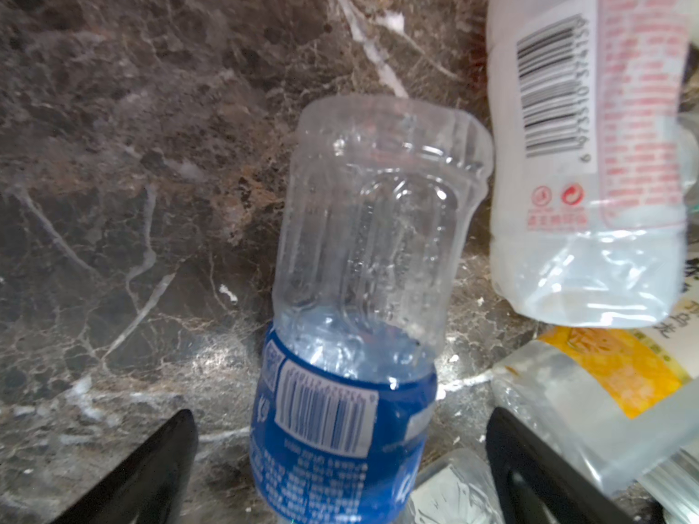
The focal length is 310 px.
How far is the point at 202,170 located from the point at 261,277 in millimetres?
47

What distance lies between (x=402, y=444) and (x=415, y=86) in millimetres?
125

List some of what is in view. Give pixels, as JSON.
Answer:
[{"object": "blue-labelled bottle", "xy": [365, 268]}]

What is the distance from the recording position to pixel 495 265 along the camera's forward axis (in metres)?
0.12

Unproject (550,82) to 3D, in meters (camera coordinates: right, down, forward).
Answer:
(0.060, -0.051, 0.093)

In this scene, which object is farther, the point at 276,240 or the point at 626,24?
the point at 276,240

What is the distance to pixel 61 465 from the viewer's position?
0.13 meters

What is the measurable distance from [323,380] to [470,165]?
0.222ft

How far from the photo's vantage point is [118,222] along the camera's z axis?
11.7 centimetres

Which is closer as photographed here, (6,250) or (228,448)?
(6,250)

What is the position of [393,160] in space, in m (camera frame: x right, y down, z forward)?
(0.011, -0.024, 0.076)

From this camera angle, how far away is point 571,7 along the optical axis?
0.285 feet

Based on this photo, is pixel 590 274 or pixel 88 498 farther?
pixel 590 274

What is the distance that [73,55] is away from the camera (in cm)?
10.2

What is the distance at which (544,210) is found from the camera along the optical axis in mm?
98

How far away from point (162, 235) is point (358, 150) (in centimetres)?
9.1

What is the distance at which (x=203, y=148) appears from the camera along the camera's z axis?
4.64 inches

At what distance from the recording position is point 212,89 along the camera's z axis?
0.11 meters
